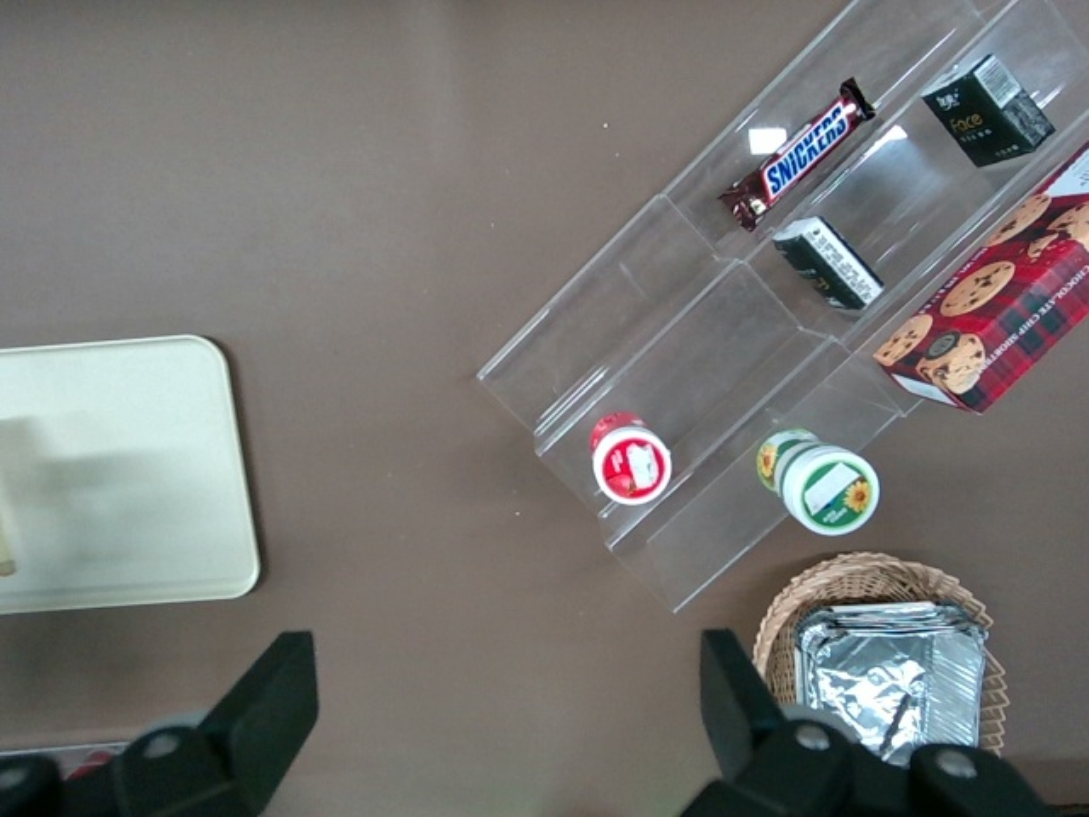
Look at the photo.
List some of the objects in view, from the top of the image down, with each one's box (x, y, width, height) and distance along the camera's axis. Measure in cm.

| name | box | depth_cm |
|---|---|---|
| clear acrylic organizer | [478, 0, 611, 609] | 60.4 |
| chocolate bar | [720, 78, 155, 153] | 50.4 |
| chocolate bar | [773, 218, 110, 92] | 45.5 |
| red white round container | [590, 412, 82, 94] | 42.6 |
| white green-labeled container | [757, 429, 123, 107] | 38.7 |
| wicker basket | [754, 553, 255, 201] | 63.0 |

